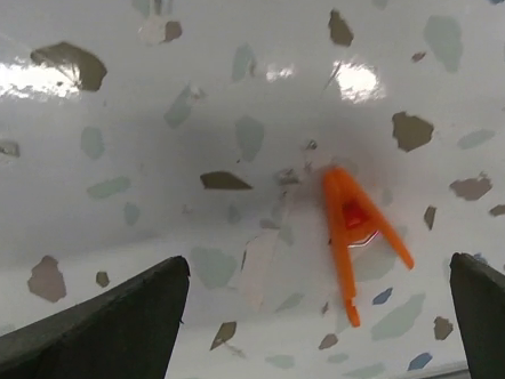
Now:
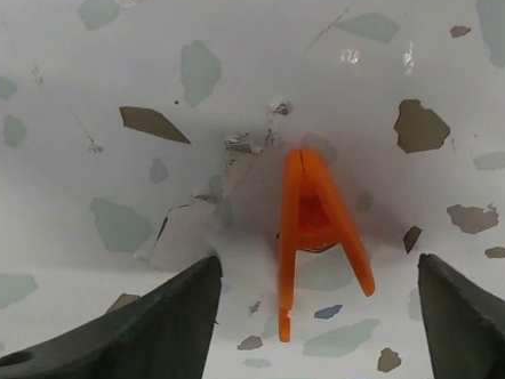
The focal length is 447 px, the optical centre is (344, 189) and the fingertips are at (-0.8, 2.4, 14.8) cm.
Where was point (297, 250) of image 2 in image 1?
[348, 246]
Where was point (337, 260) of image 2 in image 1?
[380, 247]
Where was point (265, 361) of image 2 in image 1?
[343, 355]
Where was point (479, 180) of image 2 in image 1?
[466, 157]
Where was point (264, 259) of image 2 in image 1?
[324, 264]
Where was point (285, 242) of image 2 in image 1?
[337, 245]
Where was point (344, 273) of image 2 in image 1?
[387, 257]
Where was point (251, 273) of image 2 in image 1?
[317, 278]
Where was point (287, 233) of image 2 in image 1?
[337, 237]
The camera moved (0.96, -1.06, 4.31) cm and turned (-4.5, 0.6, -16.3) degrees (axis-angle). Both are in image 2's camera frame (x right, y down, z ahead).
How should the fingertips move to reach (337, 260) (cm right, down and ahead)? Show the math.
Match in image 1: (380, 247)
Lens distortion: small
Without the rotation = (380, 247) rotated by (4.5, -0.6, 16.3) degrees = (362, 219)
Shift in y = 219 - 260 = -41 px
Pixels from centre = 219 - 189 = 30 px
Depth = (focal length * move down - pixels from centre * move ahead) / shift = (447 * (-1.06) - 30 * 4.31) / (-41) = (-473.82 - 129.3) / (-41) = -603.12 / (-41) = 14.7 cm
Right of the camera = (x - centre x) * depth / focal length = (337 - 344) * 14.7 / 447 = -0.2 cm
Down from the camera = (y - centre y) * depth / focal length = (260 - 189) * 14.7 / 447 = 2.3 cm
From the fingertips = (right, down, depth) - fingertips = (-0.2, 2.3, 14.7) - (-0.8, 2.4, 14.8) = (0.6, -0.1, -0.1) cm
Between the fingers? yes
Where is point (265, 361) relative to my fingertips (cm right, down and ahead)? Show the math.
Match in image 1: (343, 355)
Lens distortion: small
Without the rotation = (343, 355) rotated by (4.5, -0.6, 16.3) degrees = (298, 309)
Shift in y = 309 - 361 = -52 px
Pixels from centre = 309 - 189 = 120 px
Depth = (focal length * move down - pixels from centre * move ahead) / shift = (447 * (-1.06) - 120 * 4.31) / (-52) = (-473.82 - 517.2) / (-52) = -991.02 / (-52) = 19.1 cm
Right of the camera = (x - centre x) * depth / focal length = (265 - 344) * 19.1 / 447 = -3.4 cm
Down from the camera = (y - centre y) * depth / focal length = (361 - 189) * 19.1 / 447 = 7.3 cm
From the fingertips = (right, down, depth) - fingertips = (-3.4, 7.3, 19.1) - (-0.8, 2.4, 14.8) = (-2.6, 4.9, 4.3) cm
Between the fingers? no
